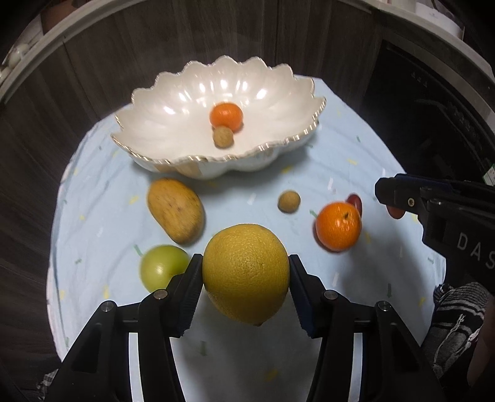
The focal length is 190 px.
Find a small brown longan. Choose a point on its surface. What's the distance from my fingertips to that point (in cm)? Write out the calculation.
Where the fingertips would meet: pixel (244, 259), depth ≈ 13.1 cm
Small brown longan: pixel (223, 136), depth ≈ 21.7 cm
Forward = object depth − fingertip depth = 21.7 − 13.1 = 8.6 cm
Right of the fingertips ≈ -2.6 cm
Down from the fingertips ≈ -12.4 cm
Total distance = √(forward² + right² + down²) = √(8.6² + (-2.6)² + (-12.4)²) = 15.3 cm
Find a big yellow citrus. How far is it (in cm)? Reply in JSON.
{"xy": [246, 272], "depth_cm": 8.7}
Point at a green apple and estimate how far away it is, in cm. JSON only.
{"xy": [161, 268], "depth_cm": 12.7}
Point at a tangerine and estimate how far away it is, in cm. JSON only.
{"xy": [226, 115], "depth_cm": 22.2}
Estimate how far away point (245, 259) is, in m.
0.09
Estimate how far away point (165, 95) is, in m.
0.26
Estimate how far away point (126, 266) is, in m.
0.16
